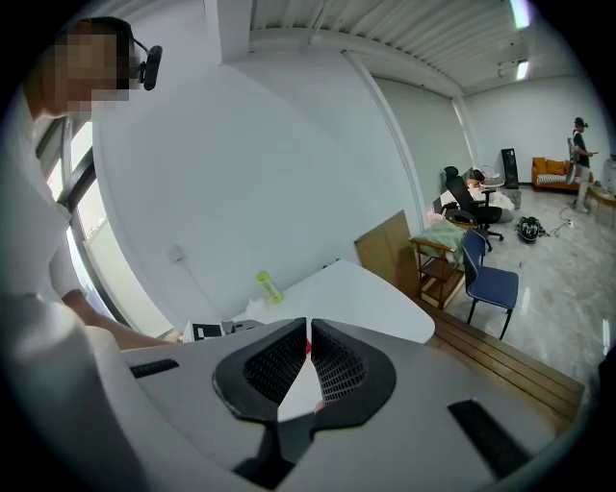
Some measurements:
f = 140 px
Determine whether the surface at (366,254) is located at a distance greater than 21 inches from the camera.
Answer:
Yes
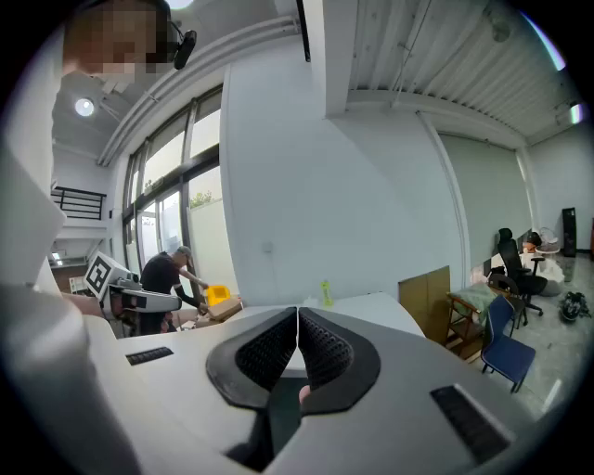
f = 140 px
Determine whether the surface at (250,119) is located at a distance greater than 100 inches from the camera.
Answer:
No
